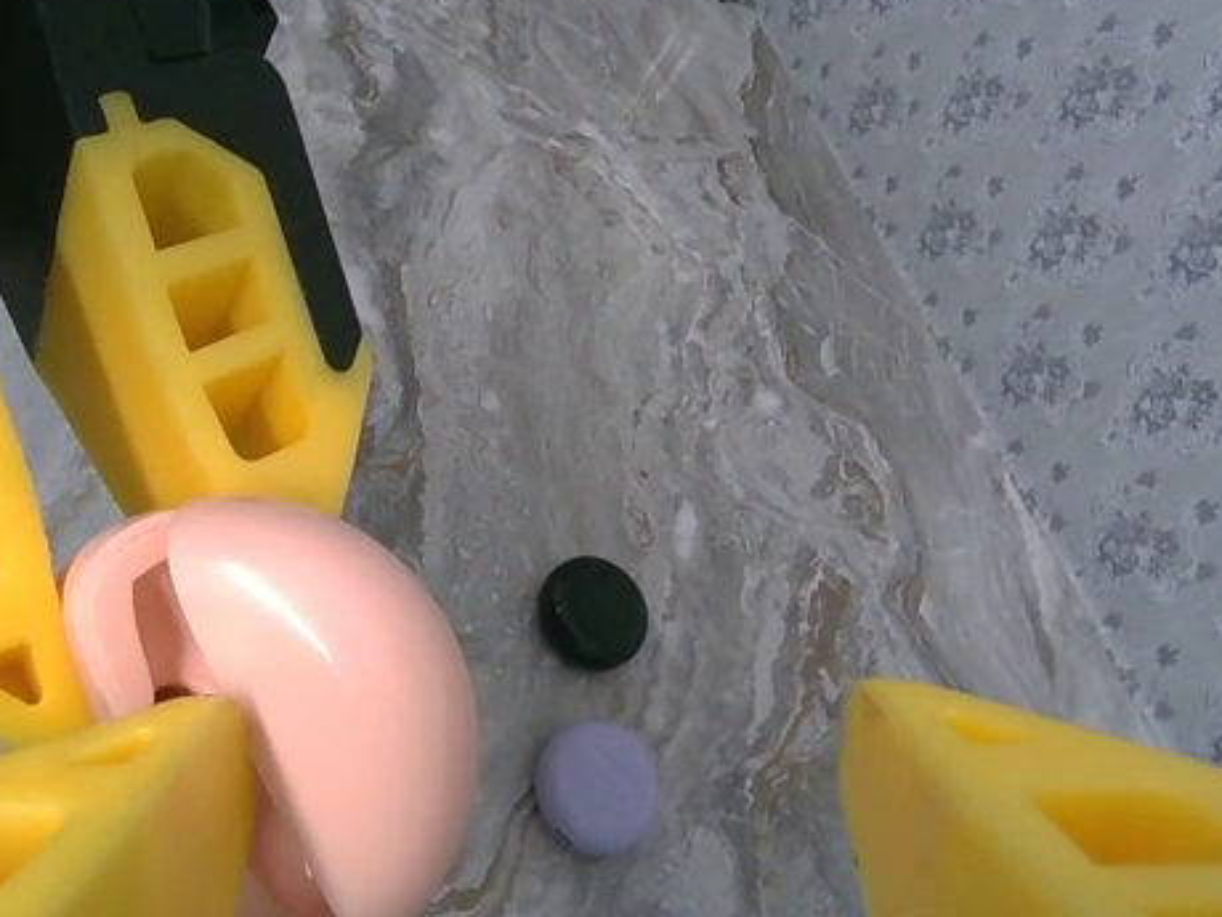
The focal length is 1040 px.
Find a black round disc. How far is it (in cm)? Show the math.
Position in the image: (593, 615)
Edge pixels: (551, 572), (633, 655)
Size in pixels = sqrt((633 - 551)**2 + (655 - 572)**2) = 117 px
Real size ~ 4.9 cm
Distance = focal length * real size / size in pixels = 1040 * 4.9 / 117 = 43.6 cm
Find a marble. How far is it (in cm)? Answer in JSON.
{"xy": [559, 314], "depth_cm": 55.5}
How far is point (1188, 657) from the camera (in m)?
0.567
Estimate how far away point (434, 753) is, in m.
0.086
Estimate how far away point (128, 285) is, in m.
0.112
